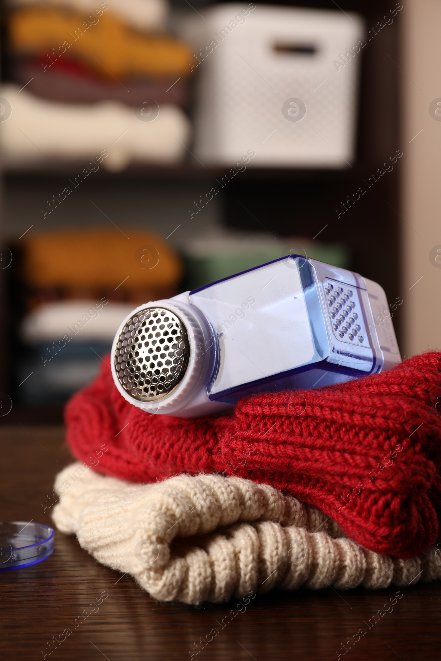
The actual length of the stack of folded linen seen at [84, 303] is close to 35 cm.
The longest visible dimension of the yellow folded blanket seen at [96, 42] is 32 cm.
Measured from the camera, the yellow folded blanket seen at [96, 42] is 169 cm away.
